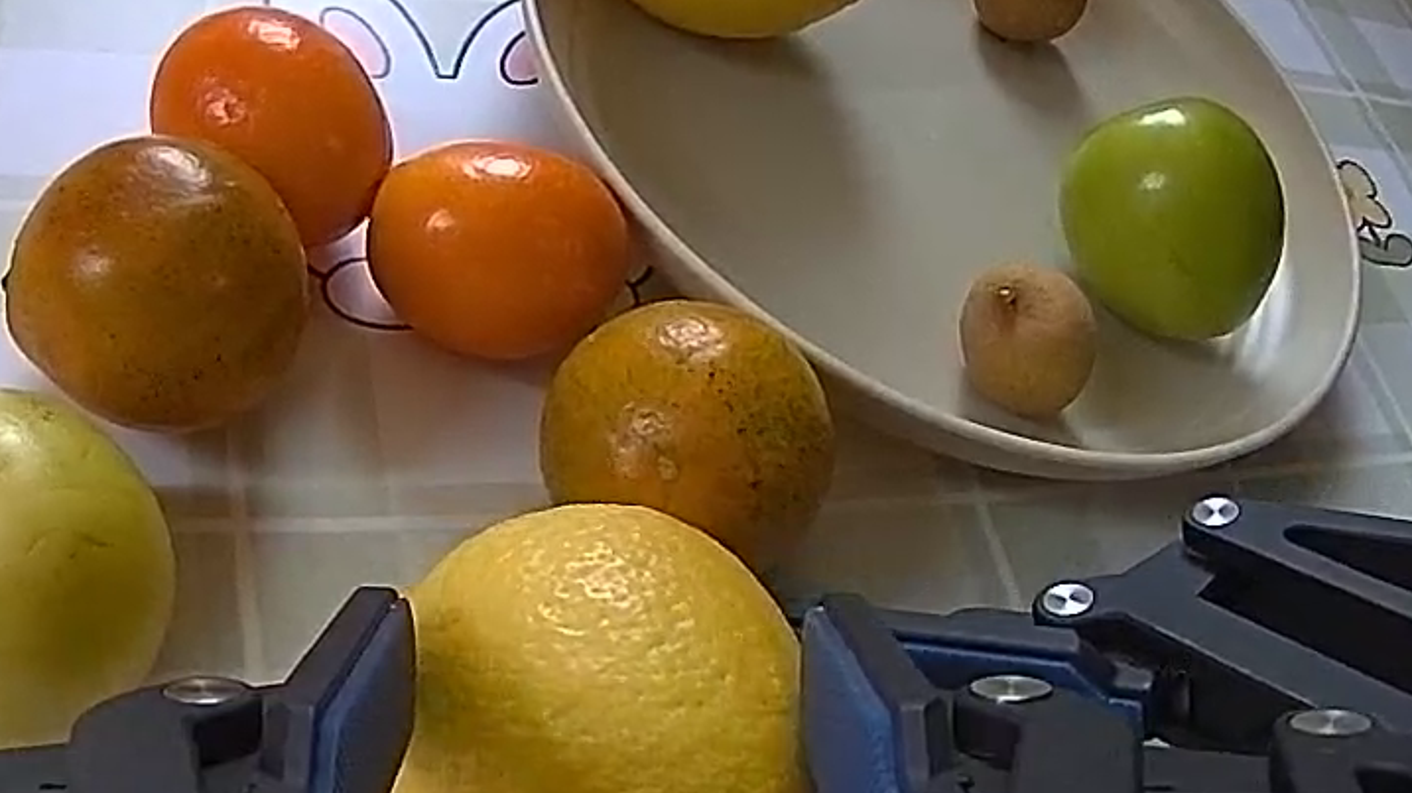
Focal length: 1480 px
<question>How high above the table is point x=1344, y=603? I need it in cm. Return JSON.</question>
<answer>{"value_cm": 7.3}</answer>
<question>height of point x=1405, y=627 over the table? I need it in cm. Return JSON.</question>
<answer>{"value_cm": 7.8}</answer>
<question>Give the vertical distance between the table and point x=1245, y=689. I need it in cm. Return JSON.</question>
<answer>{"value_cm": 6.9}</answer>
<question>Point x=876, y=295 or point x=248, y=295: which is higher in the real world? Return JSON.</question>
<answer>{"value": "point x=248, y=295"}</answer>
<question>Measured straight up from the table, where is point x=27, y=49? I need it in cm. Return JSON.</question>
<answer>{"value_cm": 0.0}</answer>
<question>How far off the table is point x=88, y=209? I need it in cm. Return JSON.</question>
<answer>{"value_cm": 3.6}</answer>
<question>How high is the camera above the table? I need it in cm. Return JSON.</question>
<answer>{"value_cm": 19.0}</answer>
